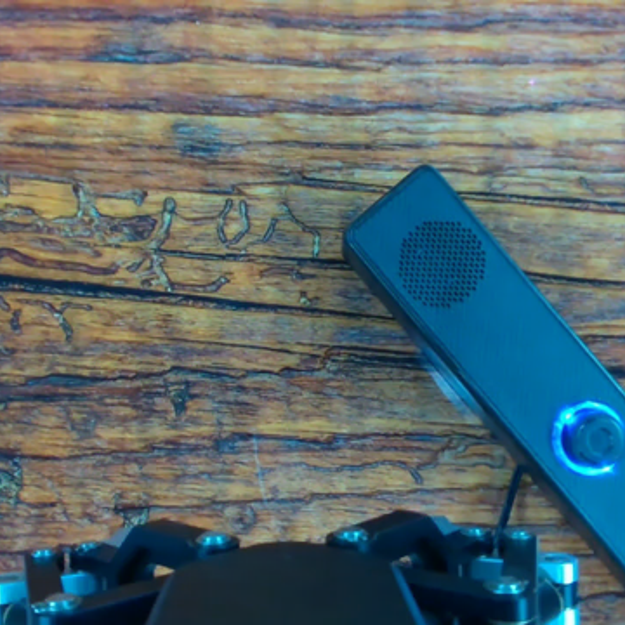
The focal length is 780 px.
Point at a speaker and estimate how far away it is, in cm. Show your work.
Location: (518, 370)
Opposite edges: (503, 444), (599, 363)
Size in pixels = sqrt((599 - 503)^2 + (444 - 363)^2) = 126 px
Real size ≈ 6.2 cm
Distance = focal length * real size / size in pixels = 780 * 6.2 / 126 = 38.4 cm
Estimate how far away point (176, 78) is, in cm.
44.0
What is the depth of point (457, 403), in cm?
44.7
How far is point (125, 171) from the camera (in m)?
0.441
